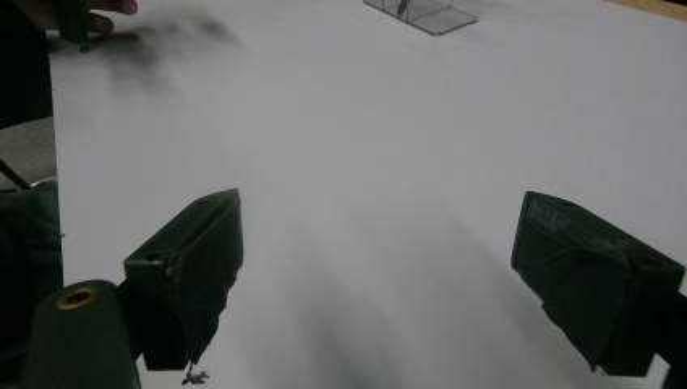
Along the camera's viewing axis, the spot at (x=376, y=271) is 6.6 inches out.
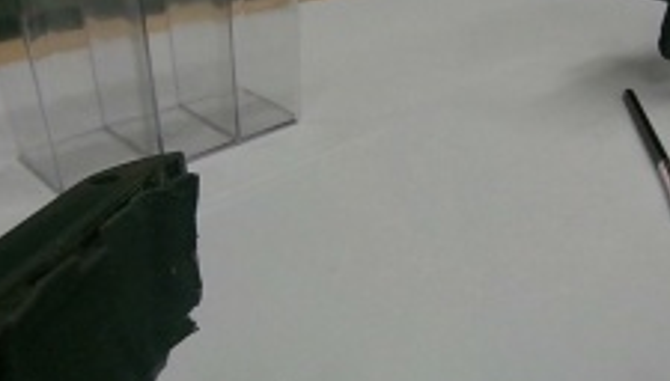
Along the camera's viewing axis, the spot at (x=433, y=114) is 15.0 inches out.
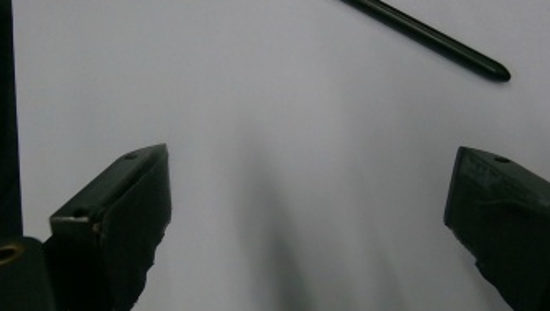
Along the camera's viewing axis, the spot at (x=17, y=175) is 6.5 inches out.
